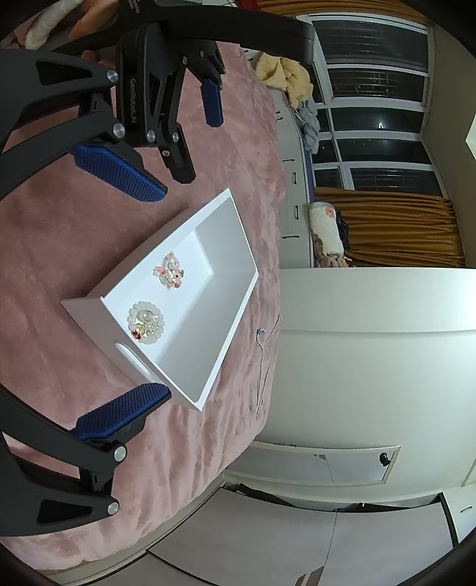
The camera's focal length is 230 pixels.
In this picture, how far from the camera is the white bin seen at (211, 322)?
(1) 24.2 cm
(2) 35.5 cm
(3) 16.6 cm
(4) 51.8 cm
2

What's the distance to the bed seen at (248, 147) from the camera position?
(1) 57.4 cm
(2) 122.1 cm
1

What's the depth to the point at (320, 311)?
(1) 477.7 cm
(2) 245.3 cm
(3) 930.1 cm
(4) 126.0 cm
4

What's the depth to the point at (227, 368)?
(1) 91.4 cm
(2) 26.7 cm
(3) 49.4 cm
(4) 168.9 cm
3

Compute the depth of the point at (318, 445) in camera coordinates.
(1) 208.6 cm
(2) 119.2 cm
2

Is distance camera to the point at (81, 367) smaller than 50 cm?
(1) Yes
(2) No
1

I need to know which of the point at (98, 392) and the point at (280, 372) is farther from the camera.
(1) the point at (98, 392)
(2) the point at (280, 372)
2

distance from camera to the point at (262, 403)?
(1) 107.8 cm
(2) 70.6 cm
2

